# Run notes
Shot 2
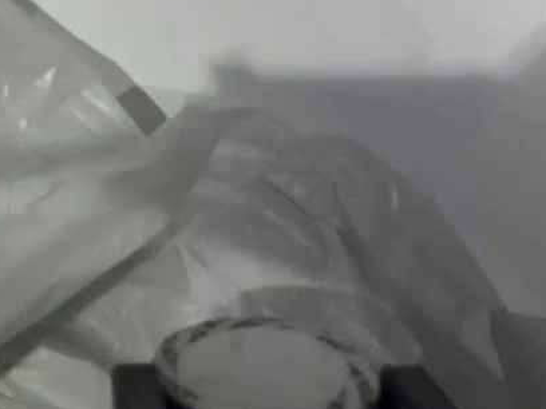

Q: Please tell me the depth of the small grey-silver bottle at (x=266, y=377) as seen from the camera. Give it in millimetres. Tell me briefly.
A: Somewhere near 171 mm.
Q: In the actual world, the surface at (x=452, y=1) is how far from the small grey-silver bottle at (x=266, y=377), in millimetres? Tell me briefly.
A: My estimate is 128 mm.
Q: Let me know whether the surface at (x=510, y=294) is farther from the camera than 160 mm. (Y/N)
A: Y
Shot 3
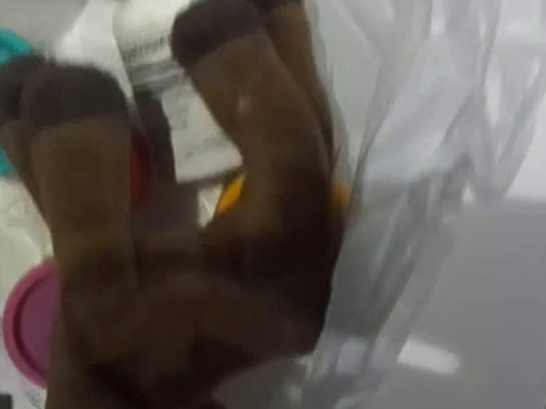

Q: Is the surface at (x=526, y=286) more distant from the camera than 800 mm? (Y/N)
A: N
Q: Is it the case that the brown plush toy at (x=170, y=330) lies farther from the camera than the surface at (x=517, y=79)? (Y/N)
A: N
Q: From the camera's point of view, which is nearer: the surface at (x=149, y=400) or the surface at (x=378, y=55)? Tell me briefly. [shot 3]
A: Going with the surface at (x=149, y=400).
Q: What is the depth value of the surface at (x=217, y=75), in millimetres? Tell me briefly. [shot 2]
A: About 256 mm.
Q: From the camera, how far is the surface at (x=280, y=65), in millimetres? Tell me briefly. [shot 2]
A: Depth: 258 mm.
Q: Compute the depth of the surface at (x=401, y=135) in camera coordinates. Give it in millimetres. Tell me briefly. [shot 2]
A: That's 267 mm.
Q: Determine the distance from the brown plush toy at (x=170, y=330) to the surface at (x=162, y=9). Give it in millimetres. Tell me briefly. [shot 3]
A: That's roughly 155 mm.
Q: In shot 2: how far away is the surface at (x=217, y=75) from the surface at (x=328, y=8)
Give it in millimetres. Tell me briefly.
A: 32 mm or so.
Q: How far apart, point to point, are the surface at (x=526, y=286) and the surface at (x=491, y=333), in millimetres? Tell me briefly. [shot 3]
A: Just about 24 mm.
